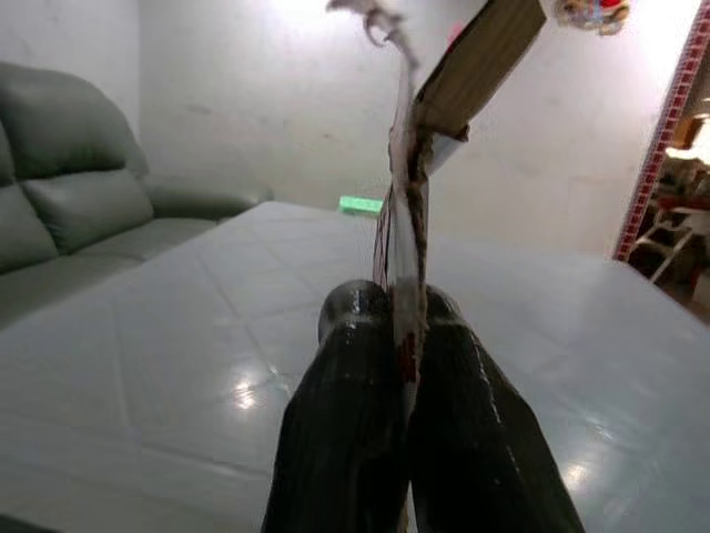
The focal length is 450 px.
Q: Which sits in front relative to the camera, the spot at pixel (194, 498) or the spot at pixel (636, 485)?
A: Between the spot at pixel (194, 498) and the spot at pixel (636, 485), the lens is nearest to the spot at pixel (194, 498).
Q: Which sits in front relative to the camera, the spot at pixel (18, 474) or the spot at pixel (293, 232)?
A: Between the spot at pixel (18, 474) and the spot at pixel (293, 232), the lens is nearest to the spot at pixel (18, 474).
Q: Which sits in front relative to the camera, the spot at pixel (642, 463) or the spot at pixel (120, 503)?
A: Between the spot at pixel (642, 463) and the spot at pixel (120, 503), the lens is nearest to the spot at pixel (120, 503).
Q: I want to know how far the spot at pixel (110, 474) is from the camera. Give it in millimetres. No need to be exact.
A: The camera sees the spot at pixel (110, 474) at a depth of 241 millimeters.
